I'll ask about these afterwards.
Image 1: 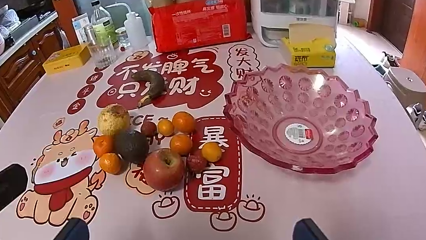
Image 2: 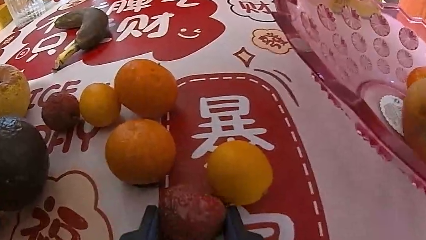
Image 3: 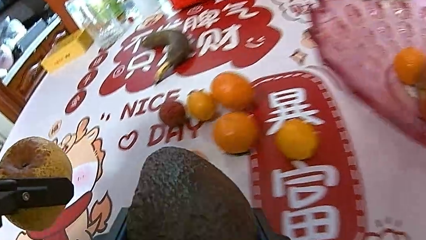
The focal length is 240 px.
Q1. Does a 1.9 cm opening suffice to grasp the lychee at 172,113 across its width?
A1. no

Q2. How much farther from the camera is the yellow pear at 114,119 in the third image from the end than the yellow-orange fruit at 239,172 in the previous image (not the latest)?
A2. 34.0 cm

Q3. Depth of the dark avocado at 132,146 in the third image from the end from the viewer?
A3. ~41.0 cm

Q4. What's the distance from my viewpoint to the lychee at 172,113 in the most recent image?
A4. ~26.4 cm

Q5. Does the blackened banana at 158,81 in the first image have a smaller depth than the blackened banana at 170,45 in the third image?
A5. no

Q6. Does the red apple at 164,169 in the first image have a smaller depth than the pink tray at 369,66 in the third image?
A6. no

